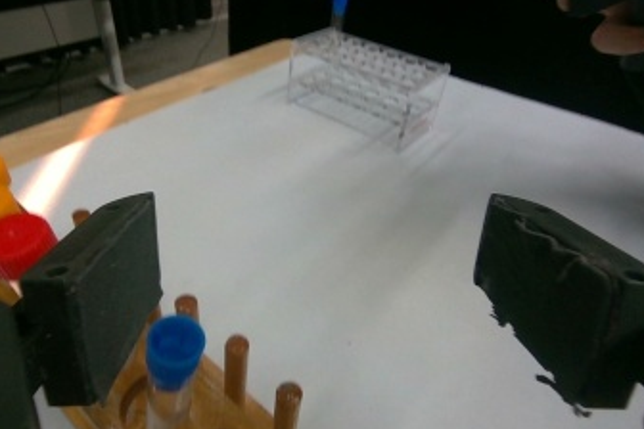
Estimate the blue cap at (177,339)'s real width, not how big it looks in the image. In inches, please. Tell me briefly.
The breadth of the blue cap at (177,339) is about 0.6 in.
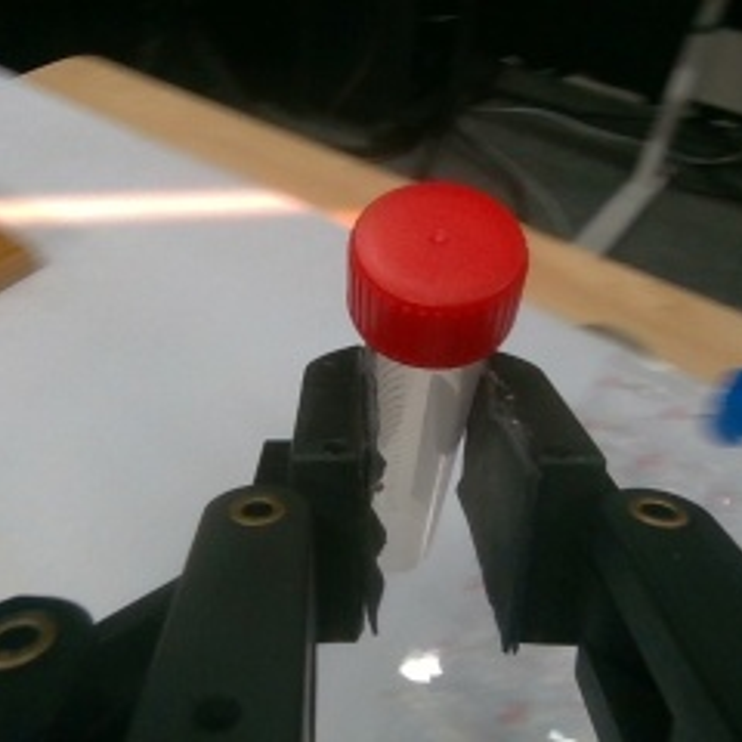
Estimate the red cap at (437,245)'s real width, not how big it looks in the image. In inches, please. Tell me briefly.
The breadth of the red cap at (437,245) is about 0.7 in.
